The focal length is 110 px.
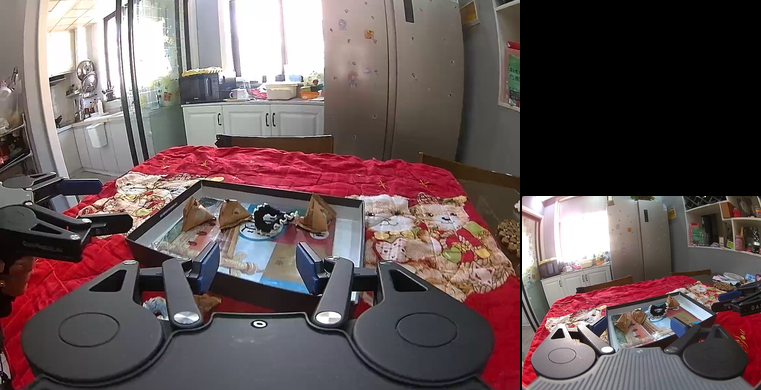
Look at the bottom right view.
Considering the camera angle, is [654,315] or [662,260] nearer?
[654,315]

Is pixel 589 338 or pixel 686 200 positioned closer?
pixel 589 338

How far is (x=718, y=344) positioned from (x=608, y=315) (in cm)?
37.5

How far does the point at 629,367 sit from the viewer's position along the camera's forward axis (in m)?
0.04

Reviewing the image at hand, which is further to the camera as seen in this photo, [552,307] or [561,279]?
[561,279]

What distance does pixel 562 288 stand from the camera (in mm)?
1601

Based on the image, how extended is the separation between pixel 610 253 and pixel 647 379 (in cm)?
149.5

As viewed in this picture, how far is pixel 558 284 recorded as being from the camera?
61.40 inches

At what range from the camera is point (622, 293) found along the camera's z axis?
57.9 cm

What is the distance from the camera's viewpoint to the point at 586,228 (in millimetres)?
1809

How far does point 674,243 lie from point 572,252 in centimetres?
195.4

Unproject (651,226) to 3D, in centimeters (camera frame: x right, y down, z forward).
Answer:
(16.1, -92.5, 141.8)

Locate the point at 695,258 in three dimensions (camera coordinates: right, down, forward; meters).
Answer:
(0.708, -0.420, 1.277)

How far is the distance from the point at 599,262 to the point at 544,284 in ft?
3.70

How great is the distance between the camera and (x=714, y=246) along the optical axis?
97.3 centimetres

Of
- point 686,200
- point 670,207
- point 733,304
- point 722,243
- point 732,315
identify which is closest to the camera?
point 733,304

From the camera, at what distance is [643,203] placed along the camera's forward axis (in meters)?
1.26

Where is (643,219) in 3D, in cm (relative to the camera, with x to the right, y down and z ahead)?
(5.4, -100.8, 135.1)

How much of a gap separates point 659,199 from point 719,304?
2.13m

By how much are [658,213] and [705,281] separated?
1.30 meters

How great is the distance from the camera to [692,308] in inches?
15.45

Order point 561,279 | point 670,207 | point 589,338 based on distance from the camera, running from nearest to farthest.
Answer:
point 589,338
point 670,207
point 561,279

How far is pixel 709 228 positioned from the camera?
1693 millimetres
